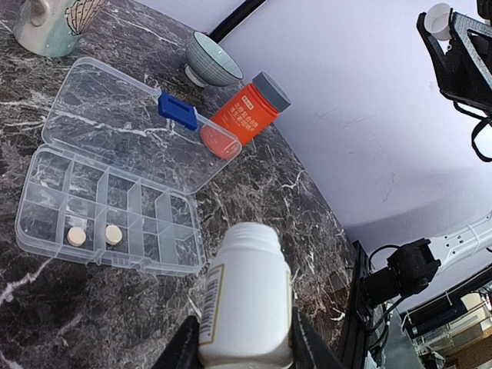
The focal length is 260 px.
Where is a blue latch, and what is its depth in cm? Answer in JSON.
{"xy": [173, 109], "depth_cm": 13.7}
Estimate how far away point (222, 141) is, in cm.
18.1
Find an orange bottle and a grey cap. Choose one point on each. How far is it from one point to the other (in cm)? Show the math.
Orange bottle: pixel (255, 107), depth: about 27.8 cm
Grey cap: pixel (269, 88), depth: about 26.7 cm
Offset across the image: about 2.3 cm
Depth offset = 27.8 - 26.7 = 1.1 cm
Straight-line distance = sqrt(offset across the image^2 + depth offset^2) = sqrt(2.3^2 + 1.1^2) = 2.5 cm
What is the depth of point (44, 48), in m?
0.172
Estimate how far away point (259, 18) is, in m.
0.677
